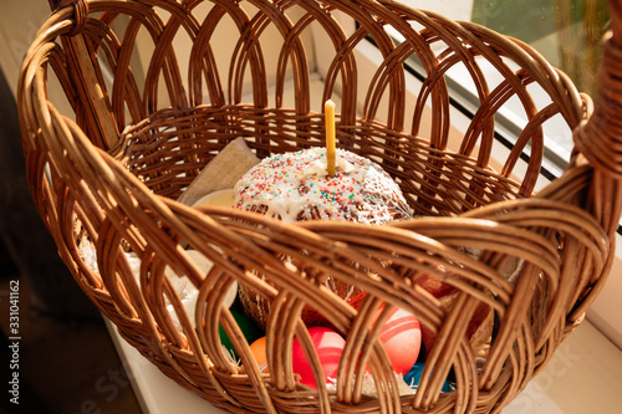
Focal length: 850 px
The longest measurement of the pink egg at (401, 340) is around 53 mm.
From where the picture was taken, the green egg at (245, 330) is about 742 mm away.
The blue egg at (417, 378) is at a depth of 696 mm.
